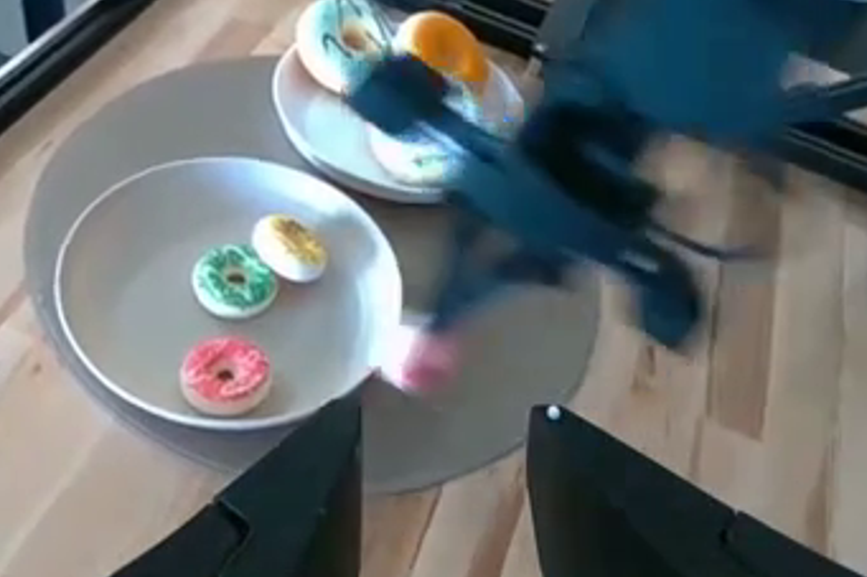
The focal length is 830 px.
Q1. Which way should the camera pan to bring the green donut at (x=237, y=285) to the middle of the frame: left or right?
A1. Left.

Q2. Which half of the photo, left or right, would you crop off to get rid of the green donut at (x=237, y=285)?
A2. Left.

